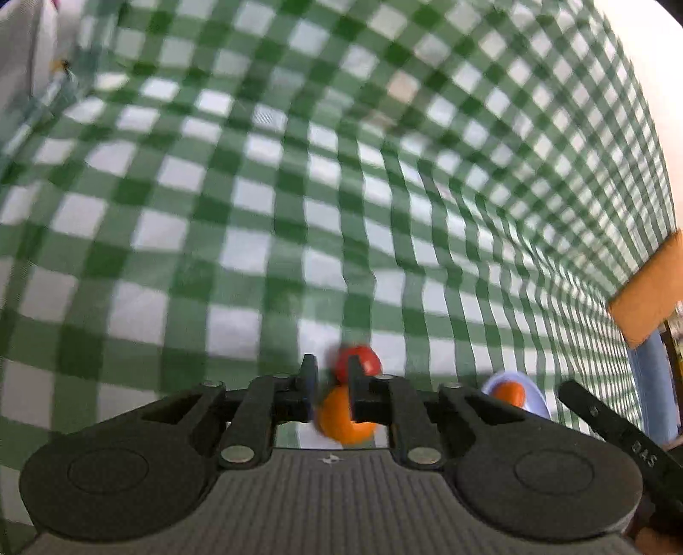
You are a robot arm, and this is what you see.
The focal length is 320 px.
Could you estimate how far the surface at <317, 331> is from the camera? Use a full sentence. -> Along the camera's viewing axis, the surface at <317, 331> is 8.5 in out.
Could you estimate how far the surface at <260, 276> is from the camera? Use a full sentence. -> Along the camera's viewing axis, the surface at <260, 276> is 8.2 in out.
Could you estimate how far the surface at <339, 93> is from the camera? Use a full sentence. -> Along the camera's viewing axis, the surface at <339, 93> is 12.0 in out.
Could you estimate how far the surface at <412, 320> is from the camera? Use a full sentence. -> Along the camera's viewing axis, the surface at <412, 320> is 10.5 in out.
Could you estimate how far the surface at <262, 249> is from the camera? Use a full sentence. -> Along the camera's viewing axis, the surface at <262, 249> is 8.6 in out.
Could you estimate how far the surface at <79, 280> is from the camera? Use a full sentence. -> Along the camera's viewing axis, the surface at <79, 280> is 5.5 in out.
